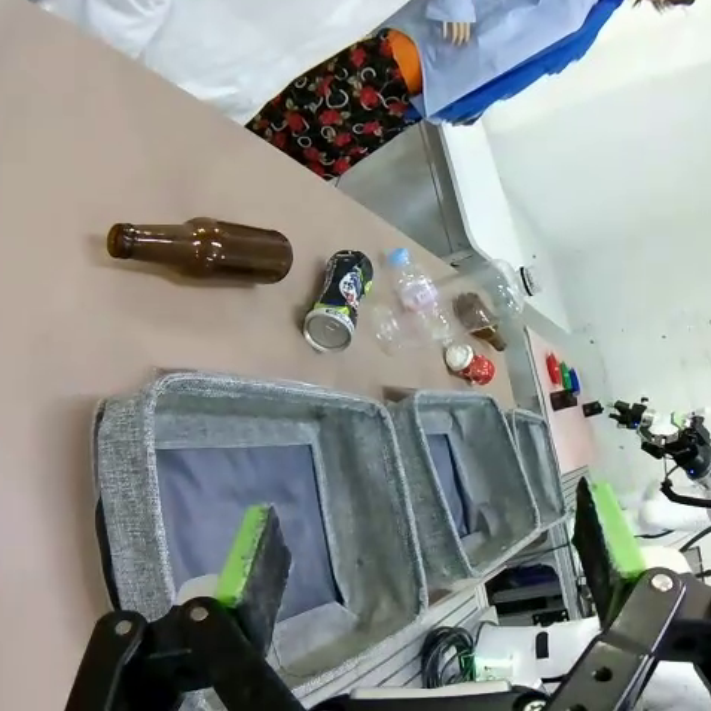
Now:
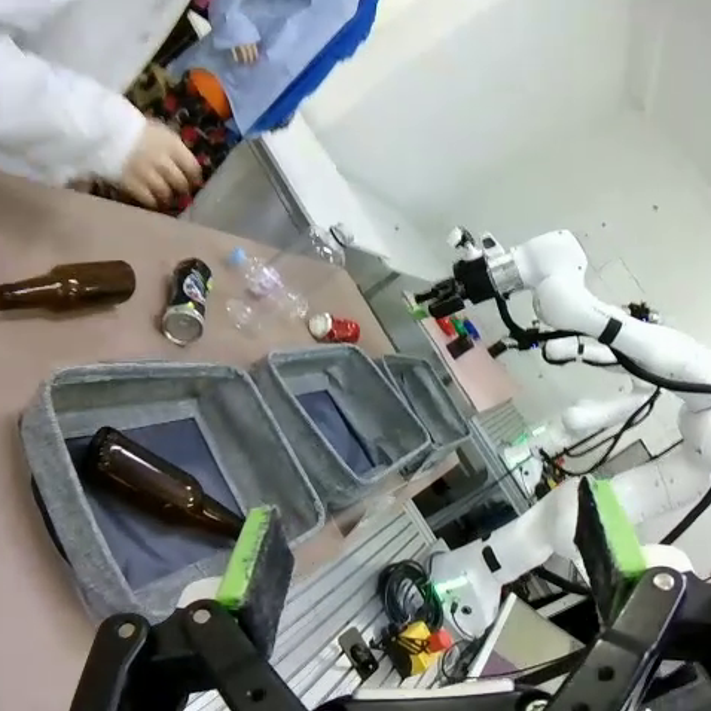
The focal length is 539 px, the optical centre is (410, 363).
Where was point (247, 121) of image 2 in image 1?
[435, 104]
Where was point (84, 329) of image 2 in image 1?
[212, 304]
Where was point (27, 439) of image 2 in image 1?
[105, 452]
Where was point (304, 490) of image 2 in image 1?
[413, 571]
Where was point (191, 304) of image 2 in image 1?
[346, 309]
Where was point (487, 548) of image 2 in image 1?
[542, 633]
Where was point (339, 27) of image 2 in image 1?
[559, 38]
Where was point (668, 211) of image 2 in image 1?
out of view
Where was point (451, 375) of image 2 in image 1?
[546, 426]
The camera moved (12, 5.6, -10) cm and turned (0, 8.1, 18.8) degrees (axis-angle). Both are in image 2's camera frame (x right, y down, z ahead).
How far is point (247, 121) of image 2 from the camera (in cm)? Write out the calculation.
In image 1: (435, 104)
Lens distortion: too large to triangulate
Depth ~ 127.9 cm
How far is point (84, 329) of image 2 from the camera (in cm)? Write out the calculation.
In image 1: (212, 304)
Lens distortion: too large to triangulate
Depth ~ 53.4 cm
